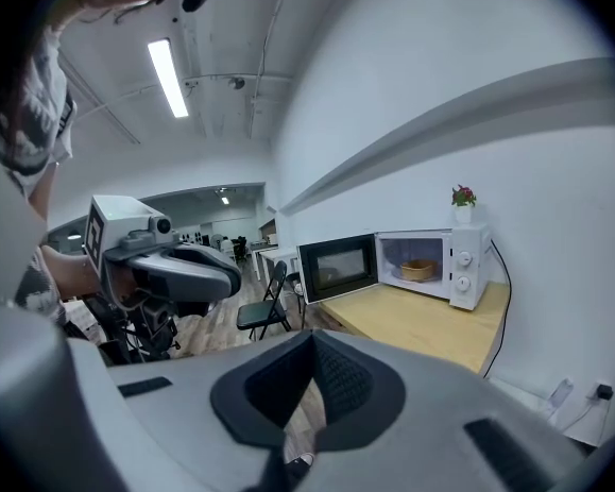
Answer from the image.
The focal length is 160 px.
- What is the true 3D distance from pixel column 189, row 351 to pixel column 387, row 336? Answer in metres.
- About 1.91 m apart.
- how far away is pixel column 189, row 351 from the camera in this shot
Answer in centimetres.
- Pixel column 189, row 351 sits about 127 cm away.
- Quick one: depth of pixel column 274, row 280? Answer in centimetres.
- Maybe 150 cm.
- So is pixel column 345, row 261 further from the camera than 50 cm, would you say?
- yes
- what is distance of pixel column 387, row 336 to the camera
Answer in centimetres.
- It's about 37 cm away.
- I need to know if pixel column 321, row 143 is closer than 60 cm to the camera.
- no
